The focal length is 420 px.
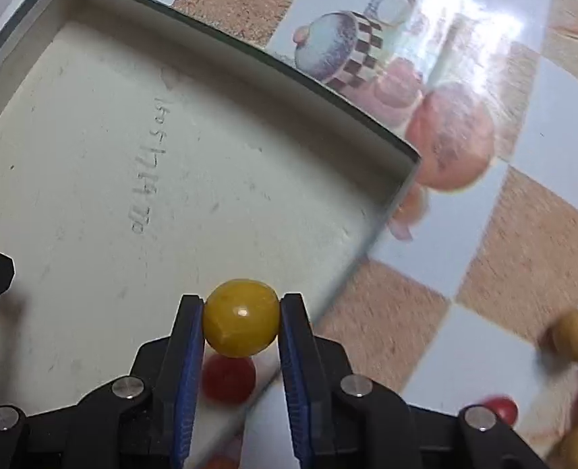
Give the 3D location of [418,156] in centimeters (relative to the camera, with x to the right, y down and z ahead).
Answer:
(4.6, -2.7, 13.9)

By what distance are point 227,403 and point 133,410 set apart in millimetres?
93

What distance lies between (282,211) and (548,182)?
0.126m

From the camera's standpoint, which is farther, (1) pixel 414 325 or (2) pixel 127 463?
(1) pixel 414 325

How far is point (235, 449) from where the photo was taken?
0.170 meters

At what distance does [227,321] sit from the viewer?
0.355ft

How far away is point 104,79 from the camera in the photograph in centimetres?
18.6

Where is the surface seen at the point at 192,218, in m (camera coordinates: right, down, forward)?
(-0.041, -0.007, 0.175)

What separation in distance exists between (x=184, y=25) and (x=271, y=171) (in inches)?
2.94

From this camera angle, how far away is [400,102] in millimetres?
177

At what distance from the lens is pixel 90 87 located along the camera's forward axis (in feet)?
0.611

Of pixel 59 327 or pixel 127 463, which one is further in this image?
pixel 59 327

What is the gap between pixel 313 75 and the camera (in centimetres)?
18.2

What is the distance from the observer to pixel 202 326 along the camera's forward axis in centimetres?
10.7

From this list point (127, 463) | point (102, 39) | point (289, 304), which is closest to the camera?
point (127, 463)

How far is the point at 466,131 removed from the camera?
0.173 metres

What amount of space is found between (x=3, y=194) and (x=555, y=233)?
0.280 metres

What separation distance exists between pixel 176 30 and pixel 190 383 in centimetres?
15.5

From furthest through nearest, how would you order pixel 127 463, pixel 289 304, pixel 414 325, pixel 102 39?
pixel 102 39, pixel 414 325, pixel 289 304, pixel 127 463

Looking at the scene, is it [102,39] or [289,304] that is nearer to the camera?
[289,304]

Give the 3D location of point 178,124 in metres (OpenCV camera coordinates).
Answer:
(-0.050, -0.050, 0.179)

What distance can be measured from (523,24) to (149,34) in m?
0.198

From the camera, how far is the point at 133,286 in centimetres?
17.4
